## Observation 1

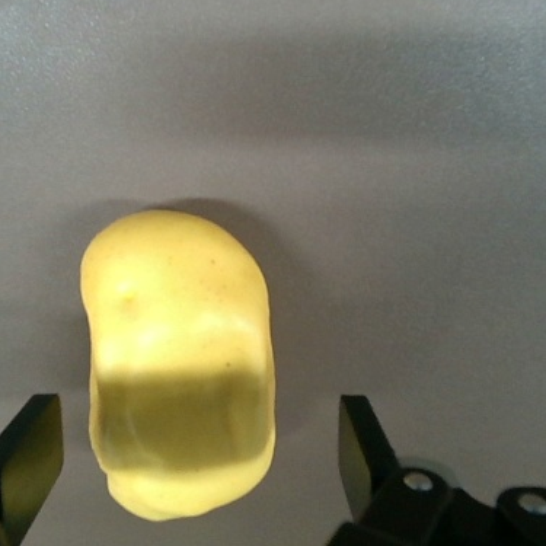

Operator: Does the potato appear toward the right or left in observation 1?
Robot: Left.
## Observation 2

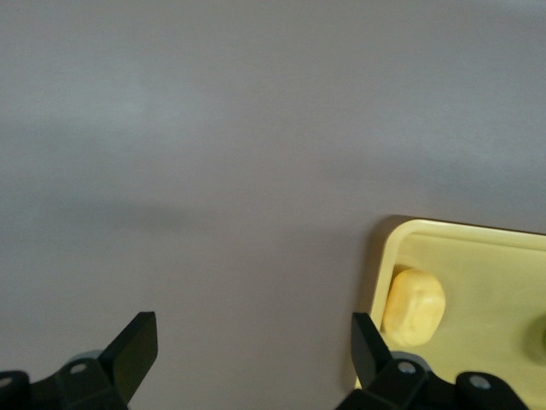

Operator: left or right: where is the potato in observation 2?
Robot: Right.
